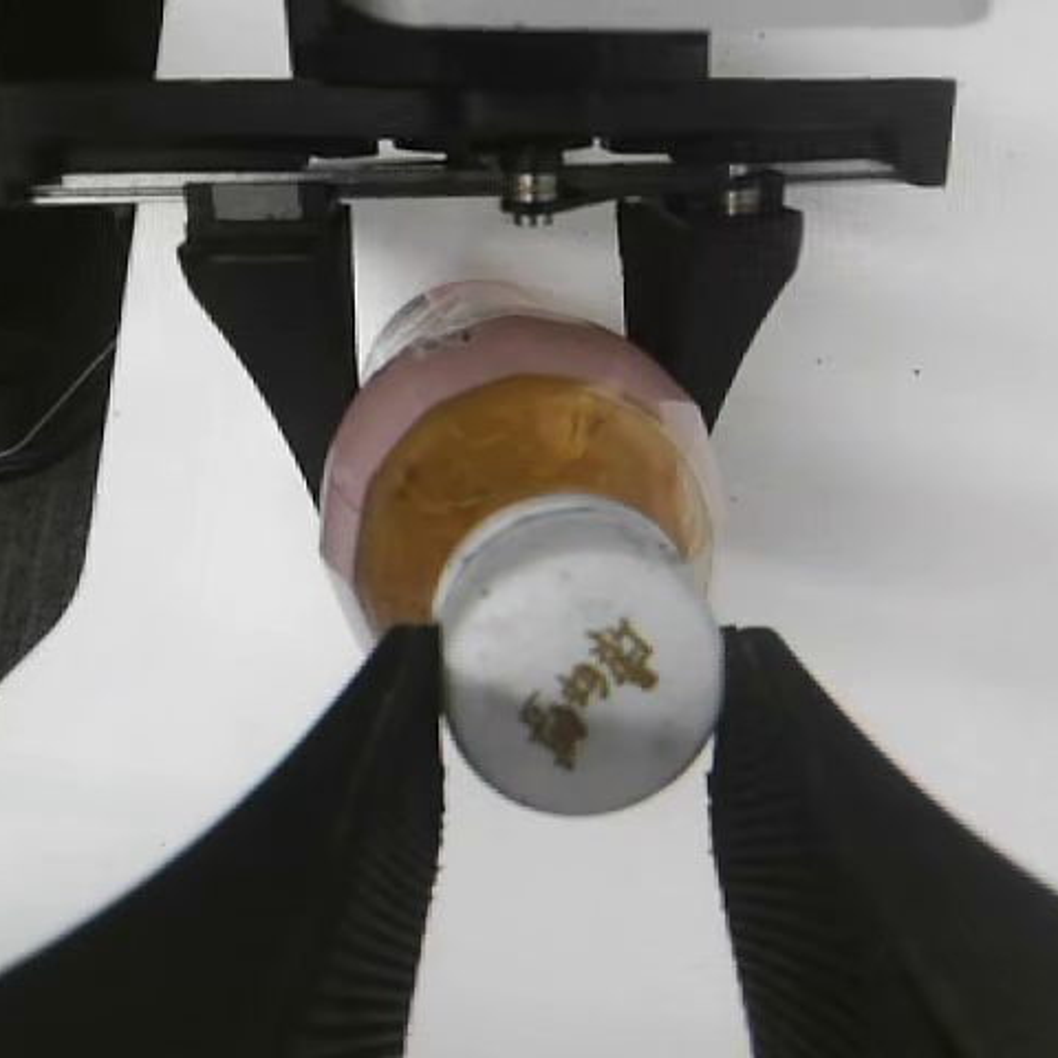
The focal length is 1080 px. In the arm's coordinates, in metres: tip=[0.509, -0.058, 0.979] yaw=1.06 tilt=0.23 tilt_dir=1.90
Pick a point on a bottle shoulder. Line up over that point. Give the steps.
Bottle shoulder: at (525, 472)
Where the gripper would land: (583, 715)
Gap right in the image ≈ -0.002 m
Gap up in the image ≈ 0.023 m
Image right, in the arm's axes = (cos(yaw), sin(yaw)) = (cos(1.06), sin(1.06)) = (0.489, 0.872)
Image up, in the arm's axes = (-sin(yaw), cos(yaw)) = (-0.872, 0.489)
Move = gap right · image right + gap up · image up = -0.002 · (0.489, 0.872) + 0.023 · (-0.872, 0.489) = (-0.021, 0.010) m
Target = tip + move = (0.509, -0.058) + (-0.021, 0.010) = (0.488, -0.048) m
Length of the move = √((-0.021)² + 0.010²) = 0.023 m
Lined up before moving (within 0.02 m)? 0.023 ≥ 0.02, so no
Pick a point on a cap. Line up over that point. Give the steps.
Cap: at (578, 691)
Where the gripper would land: (583, 715)
Gap right in the image ≈ -0.002 m
Gap up in the image ≈ 0.010 m
Image right, in the arm's axes = (cos(yaw), sin(yaw)) = (cos(1.06), sin(1.06)) = (0.489, 0.872)
Image up, in the arm's axes = (-sin(yaw), cos(yaw)) = (-0.872, 0.489)
Move = gap right · image right + gap up · image up = -0.002 · (0.489, 0.872) + 0.010 · (-0.872, 0.489) = (-0.010, 0.003) m
Target = tip + move = (0.509, -0.058) + (-0.010, 0.003) = (0.499, -0.055) m
Length of the move = √((-0.010)² + 0.003²) = 0.010 m
Lined up before moving (within 0.02 m)? 0.010 < 0.02, so yes
